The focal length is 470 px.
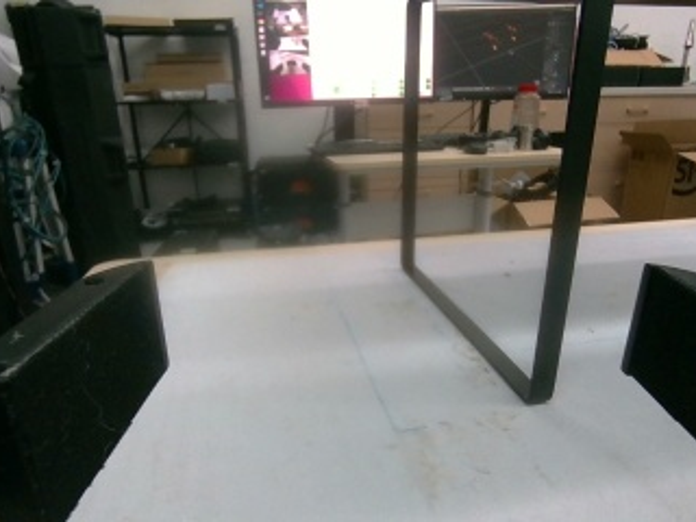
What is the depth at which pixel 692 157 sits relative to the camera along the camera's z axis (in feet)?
7.131

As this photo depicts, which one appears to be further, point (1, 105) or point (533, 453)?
point (1, 105)

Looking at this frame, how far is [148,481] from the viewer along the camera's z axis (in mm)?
182

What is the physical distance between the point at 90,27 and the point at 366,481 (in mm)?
2339

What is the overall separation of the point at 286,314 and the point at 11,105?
2.111 meters

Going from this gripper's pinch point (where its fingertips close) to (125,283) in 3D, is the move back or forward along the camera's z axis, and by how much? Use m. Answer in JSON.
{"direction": "back", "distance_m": 0.032}

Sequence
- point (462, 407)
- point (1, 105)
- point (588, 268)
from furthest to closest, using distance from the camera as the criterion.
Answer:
point (1, 105)
point (588, 268)
point (462, 407)

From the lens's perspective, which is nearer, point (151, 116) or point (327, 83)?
point (327, 83)

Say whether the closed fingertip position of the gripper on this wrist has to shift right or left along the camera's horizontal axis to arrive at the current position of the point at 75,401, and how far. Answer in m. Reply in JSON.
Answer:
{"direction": "left", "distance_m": 0.048}

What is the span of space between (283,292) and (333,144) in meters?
1.321

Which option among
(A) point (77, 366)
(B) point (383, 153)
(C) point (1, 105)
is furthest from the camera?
(C) point (1, 105)

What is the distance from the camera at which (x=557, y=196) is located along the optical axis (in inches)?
7.80

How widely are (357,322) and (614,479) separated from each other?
16.7cm

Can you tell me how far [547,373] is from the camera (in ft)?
0.714

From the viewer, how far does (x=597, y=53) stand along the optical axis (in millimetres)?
173

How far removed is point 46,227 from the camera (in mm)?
1963

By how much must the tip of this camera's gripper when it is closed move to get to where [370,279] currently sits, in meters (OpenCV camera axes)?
(0.009, 0.007, 0.267)

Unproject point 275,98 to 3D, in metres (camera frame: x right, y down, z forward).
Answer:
(-0.245, -0.542, 1.580)

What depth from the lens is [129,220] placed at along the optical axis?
2.265m

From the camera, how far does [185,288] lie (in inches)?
14.62

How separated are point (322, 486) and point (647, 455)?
0.131 meters

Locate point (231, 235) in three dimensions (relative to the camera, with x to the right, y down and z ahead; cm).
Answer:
(-72.2, -15.5, 292.8)

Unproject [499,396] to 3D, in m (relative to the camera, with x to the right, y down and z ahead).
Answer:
(0.073, 0.066, 0.229)

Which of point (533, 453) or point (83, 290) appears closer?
point (83, 290)

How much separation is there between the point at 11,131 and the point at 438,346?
2152 mm

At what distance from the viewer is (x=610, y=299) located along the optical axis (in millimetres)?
336

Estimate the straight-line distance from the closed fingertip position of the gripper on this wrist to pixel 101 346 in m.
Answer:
0.063
